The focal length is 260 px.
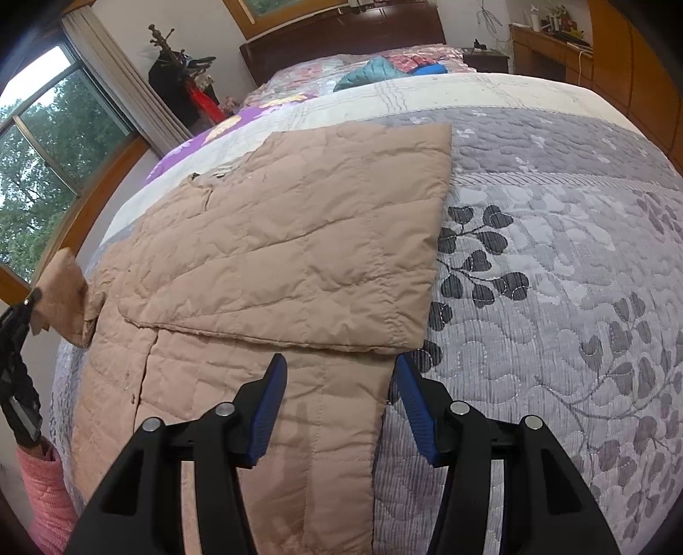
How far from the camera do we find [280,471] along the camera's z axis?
13.5cm

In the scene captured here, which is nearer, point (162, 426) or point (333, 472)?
point (162, 426)

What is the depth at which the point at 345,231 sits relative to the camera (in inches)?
6.91

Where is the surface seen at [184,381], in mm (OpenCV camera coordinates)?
(-140, 81, 190)

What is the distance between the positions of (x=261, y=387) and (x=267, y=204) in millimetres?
187

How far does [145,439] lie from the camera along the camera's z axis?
53mm

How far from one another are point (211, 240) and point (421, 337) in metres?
0.23

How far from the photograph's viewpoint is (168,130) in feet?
4.47

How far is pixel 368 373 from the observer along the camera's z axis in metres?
0.15

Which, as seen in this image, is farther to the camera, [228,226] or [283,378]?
[228,226]

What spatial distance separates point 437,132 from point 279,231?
16.5 centimetres

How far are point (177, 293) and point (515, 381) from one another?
11.85 inches

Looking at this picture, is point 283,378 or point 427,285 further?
point 427,285

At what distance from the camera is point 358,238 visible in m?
0.17

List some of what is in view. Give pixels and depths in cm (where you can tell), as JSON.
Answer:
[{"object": "grey leaf-patterned quilt", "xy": [555, 256], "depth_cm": 14.3}, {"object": "coat stand", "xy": [183, 77]}, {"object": "dark headboard", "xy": [342, 38]}, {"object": "pink sleeve", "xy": [42, 490]}, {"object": "tan quilted jacket", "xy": [299, 240], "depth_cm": 18.9}]

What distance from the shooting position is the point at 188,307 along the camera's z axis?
8.34 inches

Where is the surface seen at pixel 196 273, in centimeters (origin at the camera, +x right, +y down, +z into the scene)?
(-14.5, -1.7, 23.0)

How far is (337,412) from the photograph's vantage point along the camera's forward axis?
0.14m
